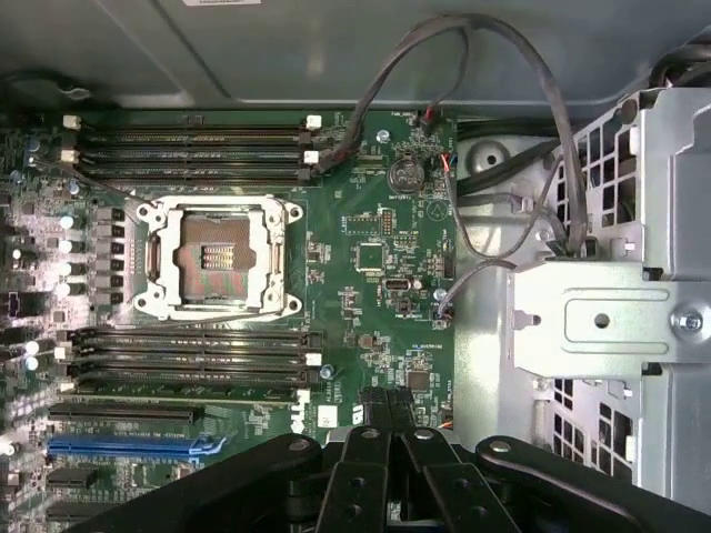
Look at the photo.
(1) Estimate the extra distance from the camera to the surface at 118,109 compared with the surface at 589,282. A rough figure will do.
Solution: 4 in
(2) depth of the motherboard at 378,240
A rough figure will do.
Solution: 10 in
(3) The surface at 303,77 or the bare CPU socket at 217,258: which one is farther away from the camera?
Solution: the bare CPU socket at 217,258
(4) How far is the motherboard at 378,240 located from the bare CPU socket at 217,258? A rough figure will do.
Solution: 4 in
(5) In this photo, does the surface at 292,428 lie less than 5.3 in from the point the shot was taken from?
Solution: no
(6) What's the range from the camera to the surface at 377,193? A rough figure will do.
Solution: 10 in
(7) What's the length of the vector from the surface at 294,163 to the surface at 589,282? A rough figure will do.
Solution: 7 in
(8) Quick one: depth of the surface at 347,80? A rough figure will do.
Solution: 9 in
